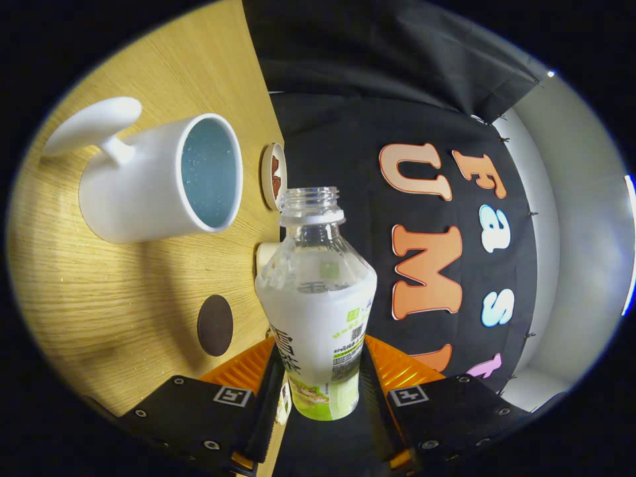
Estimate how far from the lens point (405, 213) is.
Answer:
around 0.717 meters
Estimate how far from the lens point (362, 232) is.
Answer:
around 0.700 meters
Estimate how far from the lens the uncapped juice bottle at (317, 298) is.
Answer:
around 0.077 meters
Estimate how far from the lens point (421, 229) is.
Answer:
around 0.704 meters
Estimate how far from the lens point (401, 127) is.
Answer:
around 0.812 meters
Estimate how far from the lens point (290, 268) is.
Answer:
around 0.086 meters
